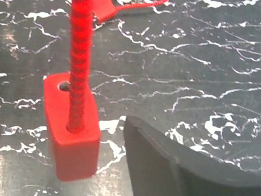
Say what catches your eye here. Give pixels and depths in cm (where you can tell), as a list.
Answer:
- beaded red strap (82, 18)
- small red block (71, 126): 10.0 cm

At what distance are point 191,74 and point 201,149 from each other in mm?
103

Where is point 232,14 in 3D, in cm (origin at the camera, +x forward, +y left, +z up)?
(48.2, -14.7, 12.4)

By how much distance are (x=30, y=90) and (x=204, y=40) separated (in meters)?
0.257

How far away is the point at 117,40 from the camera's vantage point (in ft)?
1.410

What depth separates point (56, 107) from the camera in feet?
0.355

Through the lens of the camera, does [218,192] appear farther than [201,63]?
No

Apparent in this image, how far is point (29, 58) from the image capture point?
0.394 metres

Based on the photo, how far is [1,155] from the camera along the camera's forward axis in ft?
1.150

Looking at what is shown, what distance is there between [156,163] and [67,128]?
0.107ft

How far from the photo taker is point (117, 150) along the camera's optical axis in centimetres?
38.5

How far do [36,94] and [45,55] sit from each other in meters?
0.057

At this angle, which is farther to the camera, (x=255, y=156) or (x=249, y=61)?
(x=249, y=61)

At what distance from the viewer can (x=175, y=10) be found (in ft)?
1.522

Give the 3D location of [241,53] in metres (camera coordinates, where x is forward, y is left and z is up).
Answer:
(0.465, -0.152, 0.064)

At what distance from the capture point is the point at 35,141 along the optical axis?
365 millimetres

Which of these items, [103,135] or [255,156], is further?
[255,156]

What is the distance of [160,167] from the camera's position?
0.104 meters
